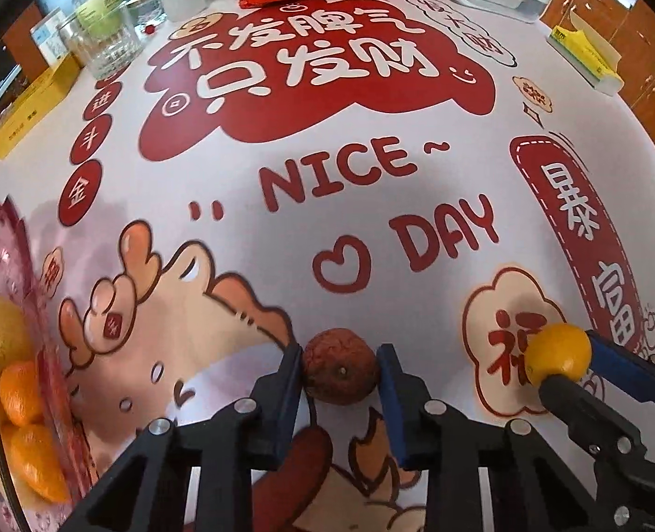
From the lens, the brown-red lychee at (340, 373) is about 4.0in away.
The estimated depth of the surface at (357, 365) from the camera is 4.1in.
Along the camera's viewing axis, the printed tablecloth at (337, 254) is 5.7in out.
Checking the surface at (124, 136) against the surface at (477, 446), the farther from the camera turns out to be the surface at (124, 136).
Measured from the camera, the farther of the surface at (449, 209) and the surface at (413, 328) is the surface at (449, 209).
The range from the camera to the surface at (205, 204) is 6.1in.
The surface at (540, 426) appears at a camera distance of 4.5in.
The distance separating the brown-red lychee at (340, 373) and the surface at (413, 328) is roughly 2.0in.
